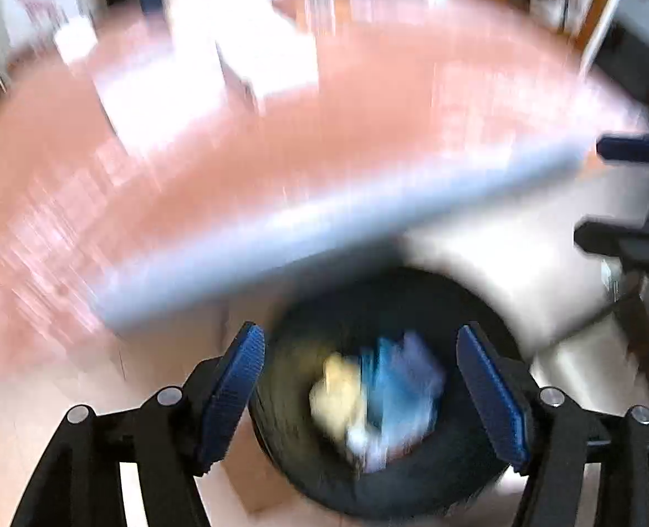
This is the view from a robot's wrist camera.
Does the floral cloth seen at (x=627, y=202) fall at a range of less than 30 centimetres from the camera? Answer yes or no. Not in view
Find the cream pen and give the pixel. Cream pen not found
